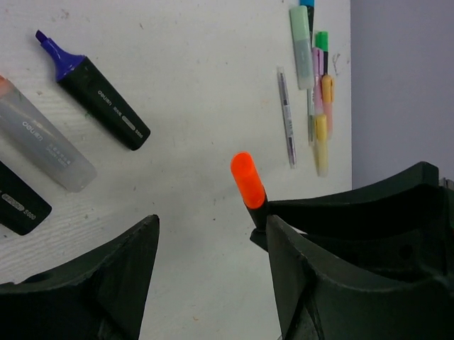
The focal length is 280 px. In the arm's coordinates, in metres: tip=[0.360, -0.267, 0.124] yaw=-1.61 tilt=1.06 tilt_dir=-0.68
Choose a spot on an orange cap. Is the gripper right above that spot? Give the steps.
Orange cap: at (243, 169)
Spot straight below the gripper: (116, 194)
Offset right in the image: about 0.037 m
Offset up in the image: about 0.023 m
Image right, in the arm's axes = (cos(yaw), sin(yaw)) = (cos(-1.61), sin(-1.61)) = (-0.039, -0.999)
Image up, in the arm's axes = (-sin(yaw), cos(yaw)) = (0.999, -0.039)
Move = offset right * image right + offset up * image up = 0.037 * (-0.039, -0.999) + 0.023 * (0.999, -0.039) = (0.022, -0.038) m
Goal = tip + move = (0.360, -0.267) + (0.022, -0.038) = (0.382, -0.305) m
Length of the move = sqrt(0.022^2 + (-0.038)^2) = 0.044 m
Lined up (within 0.02 m)? 0.044 >= 0.02, so no
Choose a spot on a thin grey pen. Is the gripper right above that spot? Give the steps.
Thin grey pen: at (281, 76)
Spot straight below the gripper: (116, 194)
Offset right in the image: about 0.241 m
Offset up in the image: about 0.145 m
Image right, in the arm's axes = (cos(yaw), sin(yaw)) = (cos(-1.61), sin(-1.61)) = (-0.039, -0.999)
Image up, in the arm's axes = (-sin(yaw), cos(yaw)) = (0.999, -0.039)
Move = offset right * image right + offset up * image up = 0.241 * (-0.039, -0.999) + 0.145 * (0.999, -0.039) = (0.135, -0.246) m
Goal = tip + move = (0.360, -0.267) + (0.135, -0.246) = (0.495, -0.513) m
Length of the move = sqrt(0.135^2 + (-0.246)^2) = 0.281 m
Lined up (within 0.02 m)? 0.281 >= 0.02, so no
